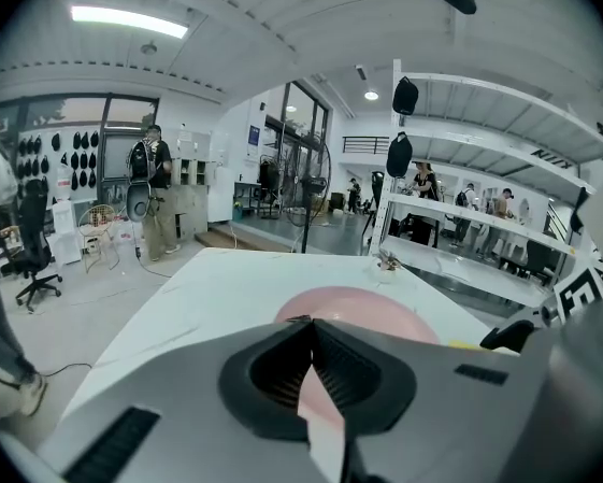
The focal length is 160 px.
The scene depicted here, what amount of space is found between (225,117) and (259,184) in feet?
5.532

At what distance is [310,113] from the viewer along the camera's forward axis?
5050mm

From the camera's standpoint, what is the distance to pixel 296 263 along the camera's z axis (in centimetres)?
48.2

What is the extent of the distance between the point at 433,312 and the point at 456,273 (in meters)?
0.724

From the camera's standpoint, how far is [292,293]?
337 millimetres

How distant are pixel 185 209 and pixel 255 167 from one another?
2059 mm

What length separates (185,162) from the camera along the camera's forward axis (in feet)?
7.180

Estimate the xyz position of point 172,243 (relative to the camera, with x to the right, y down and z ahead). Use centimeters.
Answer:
(-212.2, 3.7, 229.2)

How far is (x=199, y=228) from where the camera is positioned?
2.707m

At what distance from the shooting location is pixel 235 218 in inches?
126.34

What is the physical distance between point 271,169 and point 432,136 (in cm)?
387.1

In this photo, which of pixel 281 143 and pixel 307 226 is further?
pixel 281 143

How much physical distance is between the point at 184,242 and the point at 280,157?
3.473 m

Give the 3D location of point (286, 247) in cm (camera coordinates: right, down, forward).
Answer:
(-20.5, 8.7, 218.5)

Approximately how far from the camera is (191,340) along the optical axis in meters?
0.187

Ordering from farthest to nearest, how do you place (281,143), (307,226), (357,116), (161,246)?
(357,116), (281,143), (161,246), (307,226)

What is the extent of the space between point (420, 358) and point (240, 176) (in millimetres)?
4024

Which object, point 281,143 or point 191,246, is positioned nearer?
point 191,246

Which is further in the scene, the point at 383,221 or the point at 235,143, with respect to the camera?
the point at 235,143

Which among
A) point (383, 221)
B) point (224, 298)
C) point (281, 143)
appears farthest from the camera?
point (281, 143)

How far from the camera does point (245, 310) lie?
0.880 ft

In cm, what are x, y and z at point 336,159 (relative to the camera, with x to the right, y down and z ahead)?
(141.9, -333.8, 607.8)

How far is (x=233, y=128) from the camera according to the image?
292.9cm
